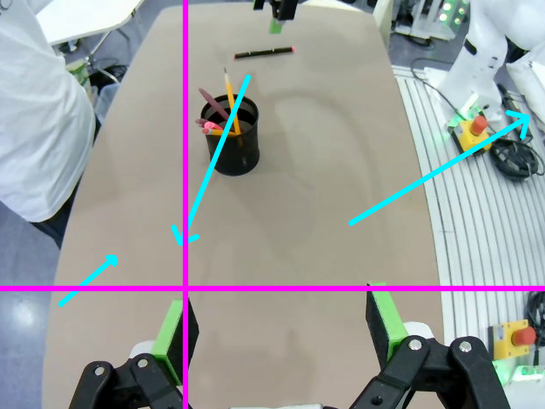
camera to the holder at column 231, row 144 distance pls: Approx. 17.0in.
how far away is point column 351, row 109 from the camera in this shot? Approx. 22.7in.
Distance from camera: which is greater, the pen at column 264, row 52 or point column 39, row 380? Point column 39, row 380.
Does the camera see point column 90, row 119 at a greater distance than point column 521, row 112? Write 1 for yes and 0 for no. 0
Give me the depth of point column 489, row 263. Approx. 22.6in.
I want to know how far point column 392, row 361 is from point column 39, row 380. Approx. 69.6in.
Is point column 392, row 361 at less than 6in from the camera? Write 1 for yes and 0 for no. 1
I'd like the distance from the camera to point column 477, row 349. Approx. 3.2in.
